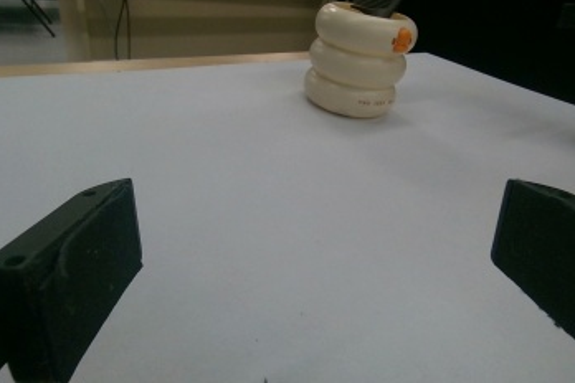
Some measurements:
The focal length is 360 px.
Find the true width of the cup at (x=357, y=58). Roughly 0.097 m.
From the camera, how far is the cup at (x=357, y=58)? Roughly 0.342 m.
